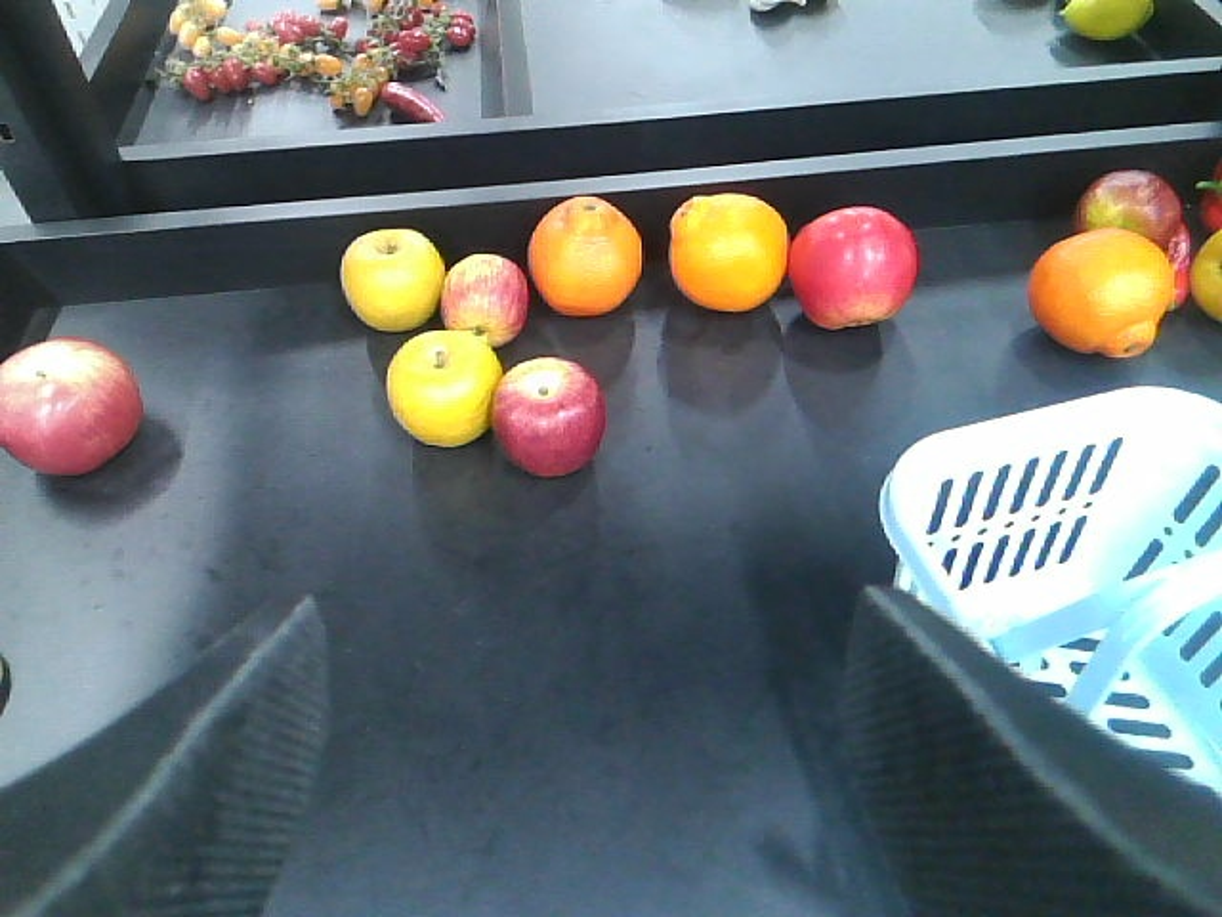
(1) How broad is the yellow apple at <392, 272> in centimeters? Tell me briefly.
Solution: The yellow apple at <392, 272> is roughly 7.7 cm across.
